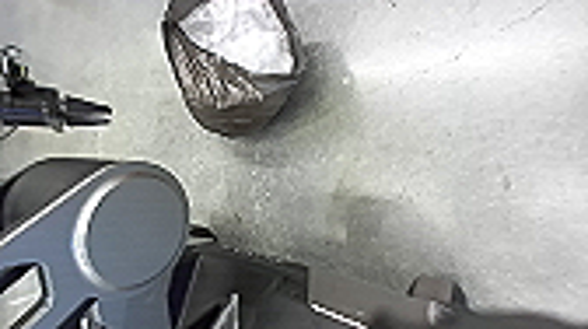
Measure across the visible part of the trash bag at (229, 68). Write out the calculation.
Physical size ≈ 25.5 cm
Opposite edges: (173, 68), (302, 68)
Apparent size = 302 - 173 = 129 px
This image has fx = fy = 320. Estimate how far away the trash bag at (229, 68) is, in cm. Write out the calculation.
Depth = focal length · physical size / apparent size = 320 · 25.5 / 129 = 63.3 cm
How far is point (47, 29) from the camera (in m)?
1.682
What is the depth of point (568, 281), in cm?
46.7
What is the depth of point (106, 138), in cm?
122.7
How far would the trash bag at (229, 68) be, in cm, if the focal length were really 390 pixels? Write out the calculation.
Depth = focal length · physical size / apparent size = 390 · 25.5 / 129 = 77.1 cm
